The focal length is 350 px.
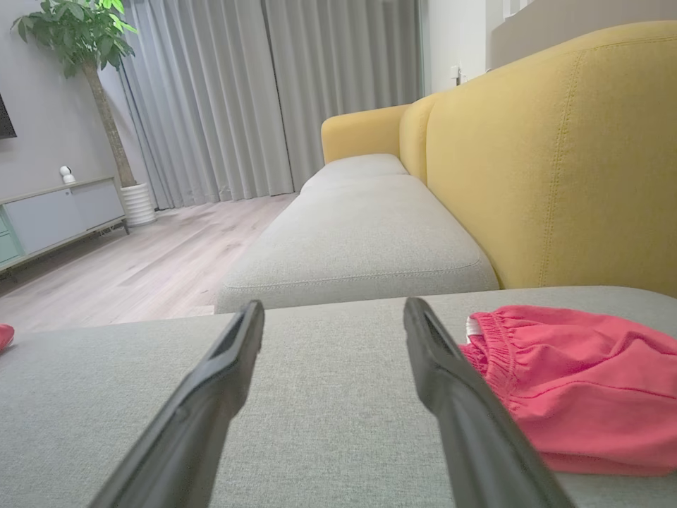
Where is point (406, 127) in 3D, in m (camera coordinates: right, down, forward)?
(0.405, -0.754, 2.155)

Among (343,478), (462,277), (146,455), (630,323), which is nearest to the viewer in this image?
(146,455)

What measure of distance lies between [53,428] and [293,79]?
12.446 feet

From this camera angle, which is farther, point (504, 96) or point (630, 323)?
point (504, 96)

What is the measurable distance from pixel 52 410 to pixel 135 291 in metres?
1.535

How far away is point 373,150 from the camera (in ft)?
9.326

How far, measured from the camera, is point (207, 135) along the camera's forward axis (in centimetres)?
377.2

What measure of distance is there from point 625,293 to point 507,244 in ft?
0.737

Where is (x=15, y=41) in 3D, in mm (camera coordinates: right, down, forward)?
(-2369, -1571, 2485)

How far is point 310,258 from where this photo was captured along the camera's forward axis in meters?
0.712

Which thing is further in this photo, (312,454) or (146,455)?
(312,454)

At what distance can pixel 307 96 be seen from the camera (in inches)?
142.20

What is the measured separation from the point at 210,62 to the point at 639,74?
3.896m

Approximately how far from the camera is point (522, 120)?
577 millimetres

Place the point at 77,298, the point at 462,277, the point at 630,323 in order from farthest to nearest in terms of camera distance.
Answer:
the point at 77,298 > the point at 462,277 > the point at 630,323

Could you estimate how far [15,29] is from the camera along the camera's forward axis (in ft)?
8.192

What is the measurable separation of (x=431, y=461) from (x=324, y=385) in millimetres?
110

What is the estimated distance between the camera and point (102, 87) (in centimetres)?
308.4

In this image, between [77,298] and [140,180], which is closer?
[77,298]

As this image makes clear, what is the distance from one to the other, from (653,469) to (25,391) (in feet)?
1.815

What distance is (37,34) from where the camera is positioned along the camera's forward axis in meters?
2.630

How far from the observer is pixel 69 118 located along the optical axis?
9.666 ft

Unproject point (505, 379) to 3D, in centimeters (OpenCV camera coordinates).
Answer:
(11.3, 8.5, 23.0)
